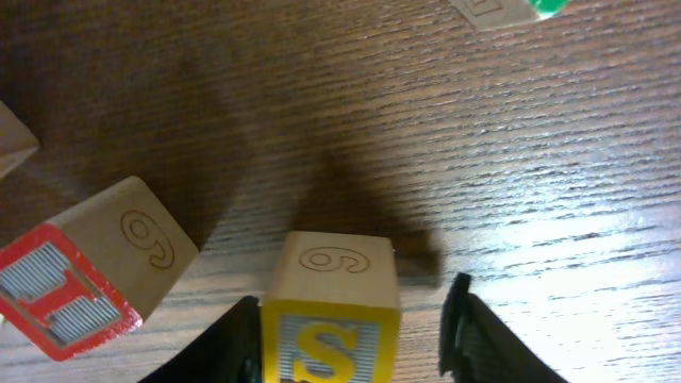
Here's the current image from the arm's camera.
Question: Depth of the spot at 486,100 from the viewer, in m?
Answer: 0.086

Question: Length of the straight line joining the spot at 559,244 and the spot at 313,19, in m?
Answer: 0.091

Question: is the spot at 313,19 closer than 0.1 m to the camera
(yes/no)
Answer: yes

